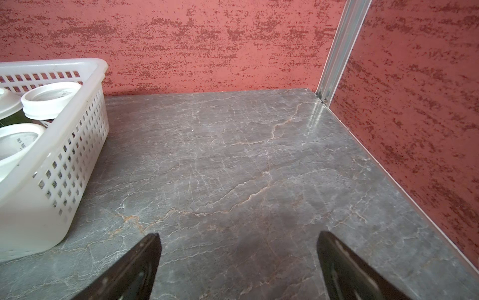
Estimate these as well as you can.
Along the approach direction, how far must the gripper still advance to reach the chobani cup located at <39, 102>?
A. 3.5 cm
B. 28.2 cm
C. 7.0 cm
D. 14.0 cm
D
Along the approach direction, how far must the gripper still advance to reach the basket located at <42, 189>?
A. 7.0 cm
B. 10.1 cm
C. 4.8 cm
C
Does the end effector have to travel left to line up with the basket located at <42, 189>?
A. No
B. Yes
B
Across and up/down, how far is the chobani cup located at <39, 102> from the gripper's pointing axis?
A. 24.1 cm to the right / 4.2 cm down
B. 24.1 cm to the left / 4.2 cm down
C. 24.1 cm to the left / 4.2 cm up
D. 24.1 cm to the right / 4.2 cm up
C
